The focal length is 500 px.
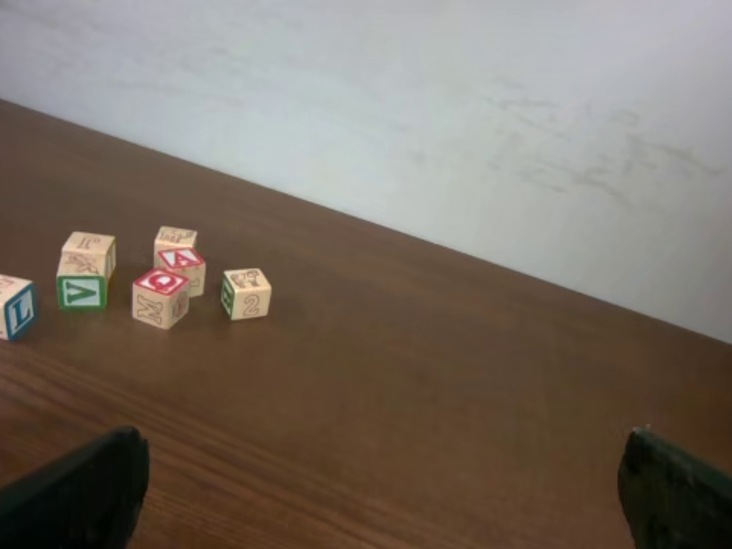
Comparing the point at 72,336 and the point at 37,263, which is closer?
the point at 72,336

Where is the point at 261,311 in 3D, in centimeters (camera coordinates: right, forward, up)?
(-8.7, 41.7, -3.1)

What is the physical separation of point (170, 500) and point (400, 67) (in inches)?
19.24

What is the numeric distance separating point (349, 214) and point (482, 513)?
0.432 metres

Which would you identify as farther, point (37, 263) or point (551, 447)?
point (37, 263)

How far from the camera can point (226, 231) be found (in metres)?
0.535

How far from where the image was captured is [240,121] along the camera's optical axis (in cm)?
63.9

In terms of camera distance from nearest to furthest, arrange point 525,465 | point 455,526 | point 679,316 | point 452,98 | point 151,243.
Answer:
point 455,526
point 525,465
point 151,243
point 452,98
point 679,316

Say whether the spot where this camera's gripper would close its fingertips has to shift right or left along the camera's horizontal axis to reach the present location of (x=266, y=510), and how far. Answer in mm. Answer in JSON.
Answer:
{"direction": "left", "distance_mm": 57}

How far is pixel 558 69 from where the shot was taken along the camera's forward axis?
0.524 m

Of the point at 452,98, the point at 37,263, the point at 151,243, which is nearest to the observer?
the point at 37,263

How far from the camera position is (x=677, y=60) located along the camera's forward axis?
1.617ft

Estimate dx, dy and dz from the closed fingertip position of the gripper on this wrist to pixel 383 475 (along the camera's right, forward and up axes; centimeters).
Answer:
(0.8, 21.4, -9.1)

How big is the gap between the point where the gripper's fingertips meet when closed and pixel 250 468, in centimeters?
22.2

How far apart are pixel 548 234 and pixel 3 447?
0.554 m

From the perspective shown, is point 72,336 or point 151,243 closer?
point 72,336

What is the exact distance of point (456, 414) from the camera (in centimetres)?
37.3

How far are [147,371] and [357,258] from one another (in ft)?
0.884

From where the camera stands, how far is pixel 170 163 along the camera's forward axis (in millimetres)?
658

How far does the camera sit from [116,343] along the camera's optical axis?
13.85 inches

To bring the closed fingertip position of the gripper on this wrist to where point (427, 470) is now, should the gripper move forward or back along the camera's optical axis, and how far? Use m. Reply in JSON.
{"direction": "forward", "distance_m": 0.224}

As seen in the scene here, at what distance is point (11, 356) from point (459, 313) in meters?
0.370

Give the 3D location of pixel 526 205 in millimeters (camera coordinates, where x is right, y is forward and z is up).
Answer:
(195, 593, 84)

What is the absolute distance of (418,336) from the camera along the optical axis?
1.480ft

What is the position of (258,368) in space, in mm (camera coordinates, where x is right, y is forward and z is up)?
(-78, 364, -69)

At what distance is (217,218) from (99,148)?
0.731ft

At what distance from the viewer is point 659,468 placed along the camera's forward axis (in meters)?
0.080
